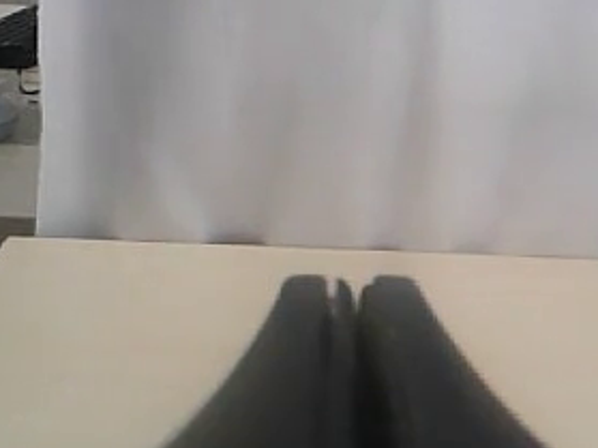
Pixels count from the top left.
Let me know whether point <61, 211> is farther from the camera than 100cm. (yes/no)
No.
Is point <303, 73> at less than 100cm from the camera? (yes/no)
Yes.
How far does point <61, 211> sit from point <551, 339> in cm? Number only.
33.7
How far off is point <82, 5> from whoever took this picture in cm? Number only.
66.3
